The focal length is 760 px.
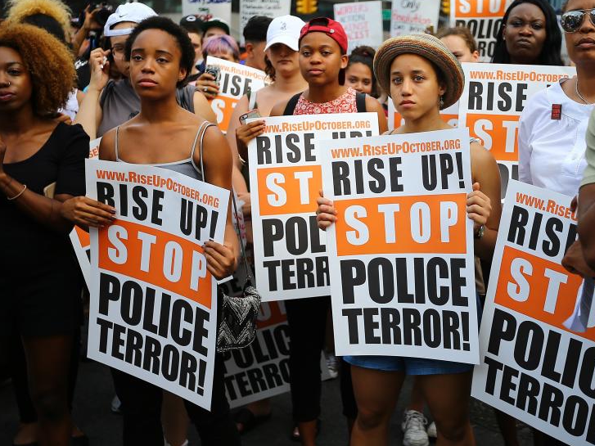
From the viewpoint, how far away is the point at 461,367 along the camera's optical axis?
3039 millimetres

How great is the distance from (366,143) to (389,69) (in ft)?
1.45

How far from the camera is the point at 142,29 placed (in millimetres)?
3427

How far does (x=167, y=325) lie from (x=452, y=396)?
4.01 feet

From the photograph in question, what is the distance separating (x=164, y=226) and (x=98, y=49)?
1931 mm

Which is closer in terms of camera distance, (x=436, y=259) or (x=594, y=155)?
(x=594, y=155)

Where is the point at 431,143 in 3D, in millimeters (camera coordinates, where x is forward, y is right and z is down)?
(3044, 544, -322)

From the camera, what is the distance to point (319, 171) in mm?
3955

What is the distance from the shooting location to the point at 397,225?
311cm

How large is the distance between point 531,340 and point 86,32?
14.7 ft

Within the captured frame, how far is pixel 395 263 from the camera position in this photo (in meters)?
3.12

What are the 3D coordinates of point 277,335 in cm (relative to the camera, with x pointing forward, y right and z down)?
(434, -12, 64)

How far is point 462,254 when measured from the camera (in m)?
3.00

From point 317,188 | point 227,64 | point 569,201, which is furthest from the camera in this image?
point 227,64

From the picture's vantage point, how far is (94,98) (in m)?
4.51

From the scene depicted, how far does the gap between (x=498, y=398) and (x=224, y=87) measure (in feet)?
12.5

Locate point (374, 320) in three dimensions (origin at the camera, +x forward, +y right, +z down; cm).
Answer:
(312, 32, 40)

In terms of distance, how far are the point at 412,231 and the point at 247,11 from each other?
35.8ft

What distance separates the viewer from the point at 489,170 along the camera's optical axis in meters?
3.13

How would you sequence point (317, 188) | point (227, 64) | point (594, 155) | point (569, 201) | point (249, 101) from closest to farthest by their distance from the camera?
point (594, 155), point (569, 201), point (317, 188), point (249, 101), point (227, 64)

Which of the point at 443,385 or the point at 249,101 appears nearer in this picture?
the point at 443,385

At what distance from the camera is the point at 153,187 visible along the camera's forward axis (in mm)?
3228

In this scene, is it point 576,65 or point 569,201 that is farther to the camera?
point 576,65
